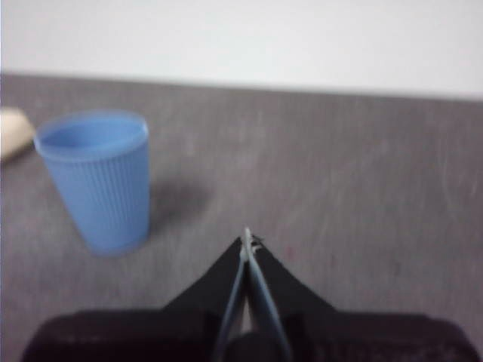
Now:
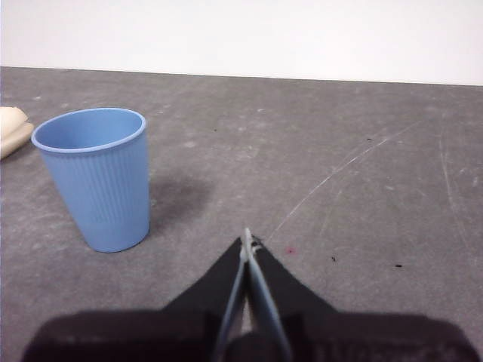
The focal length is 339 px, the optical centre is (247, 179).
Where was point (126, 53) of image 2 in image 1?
[128, 61]
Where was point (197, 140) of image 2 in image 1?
[198, 146]
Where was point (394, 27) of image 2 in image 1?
[393, 38]
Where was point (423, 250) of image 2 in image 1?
[423, 256]
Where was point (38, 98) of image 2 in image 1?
[40, 104]
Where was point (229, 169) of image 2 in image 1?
[229, 174]
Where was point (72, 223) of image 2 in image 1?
[72, 225]
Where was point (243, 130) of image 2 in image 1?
[244, 137]
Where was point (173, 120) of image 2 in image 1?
[174, 126]
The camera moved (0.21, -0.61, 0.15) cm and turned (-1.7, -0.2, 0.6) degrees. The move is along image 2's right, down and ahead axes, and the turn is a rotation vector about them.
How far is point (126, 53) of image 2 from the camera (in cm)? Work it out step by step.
Match in image 1: (128, 61)
Lens distortion: small
With the camera's turn undone = (128, 61) rotated by (1.7, 0.2, -0.6) degrees = (127, 51)
Shift in y = 51 - 53 = -2 px, too small to triangulate
Depth by eye ≈ 74.4 cm
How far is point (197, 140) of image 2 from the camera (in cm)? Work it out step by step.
Match in image 1: (198, 146)
Lens distortion: small
With the camera's turn undone = (198, 146) rotated by (1.7, 0.2, -0.6) degrees = (199, 136)
Shift in y = 136 - 140 = -4 px, too small to triangulate
Depth by eye ≈ 48.3 cm
